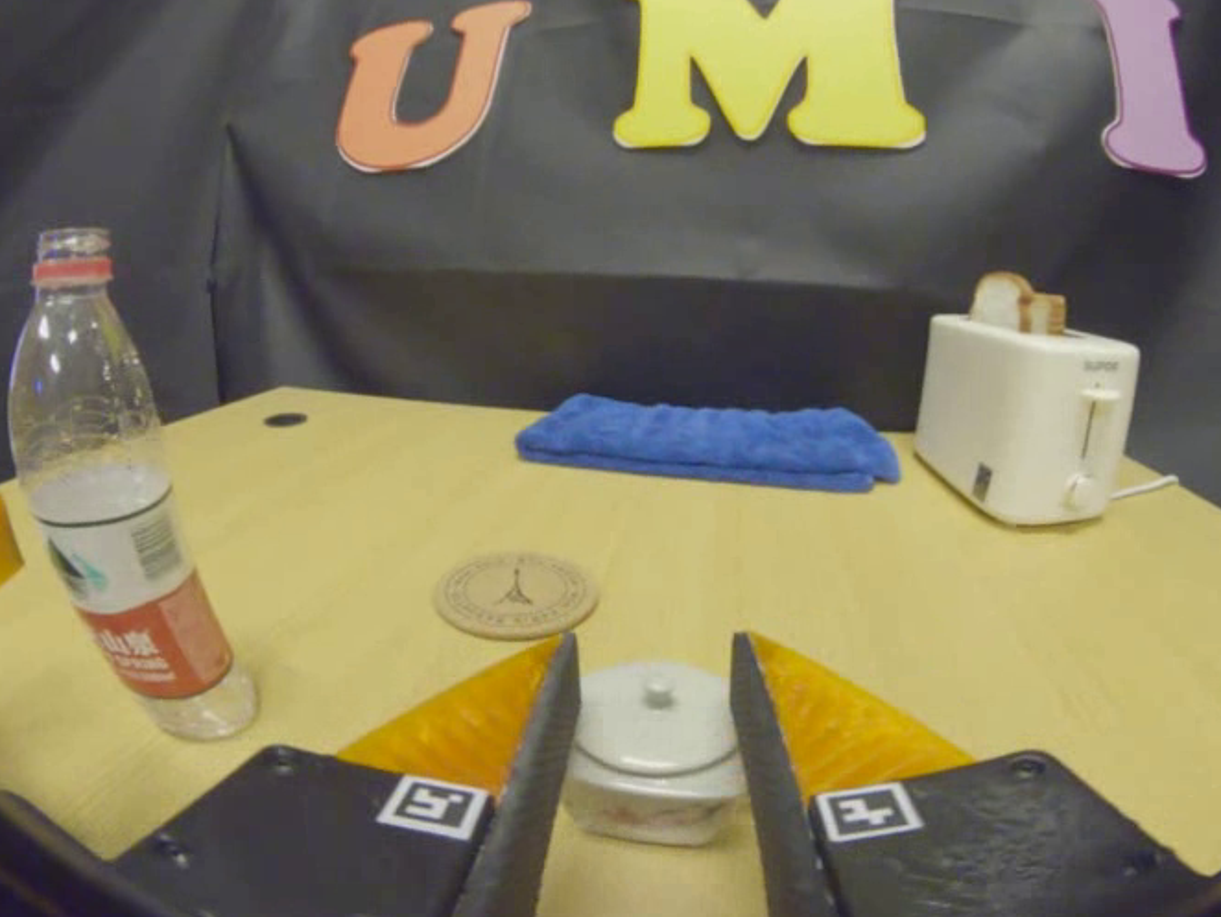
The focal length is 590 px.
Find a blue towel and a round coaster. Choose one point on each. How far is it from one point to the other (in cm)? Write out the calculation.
Blue towel: pixel (814, 447), depth ~ 56.1 cm
Round coaster: pixel (519, 595), depth ~ 30.9 cm
Gap in the image plane ~ 23.7 cm
Depth gap = 56.1 - 30.9 = 25.2 cm
Total distance = sqrt(gap in the image plane**2 + depth gap**2) = sqrt(23.7**2 + 25.2**2) = 34.6 cm
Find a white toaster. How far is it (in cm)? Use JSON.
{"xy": [1026, 392], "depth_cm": 39.0}
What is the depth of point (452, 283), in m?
0.72
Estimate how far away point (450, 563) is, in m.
0.34
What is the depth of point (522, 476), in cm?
50.6
